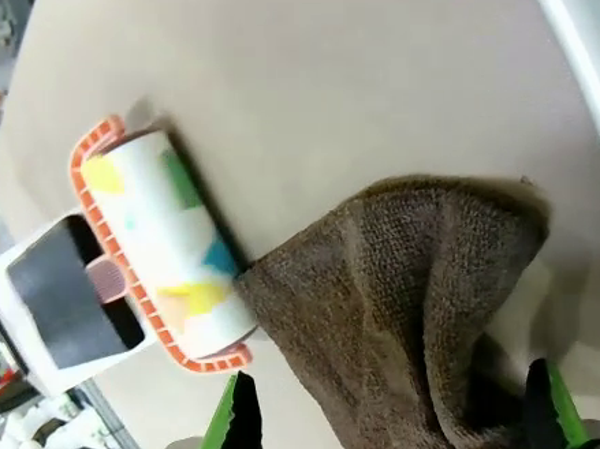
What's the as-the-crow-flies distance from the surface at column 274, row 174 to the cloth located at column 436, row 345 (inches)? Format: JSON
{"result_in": 3.7}
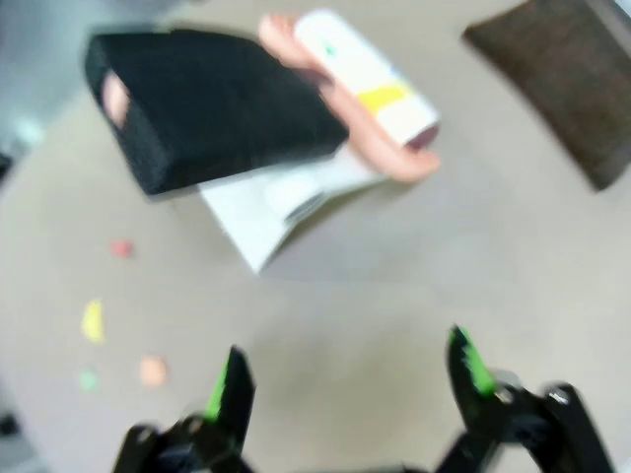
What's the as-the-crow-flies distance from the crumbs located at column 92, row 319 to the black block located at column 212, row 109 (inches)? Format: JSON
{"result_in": 9.6}
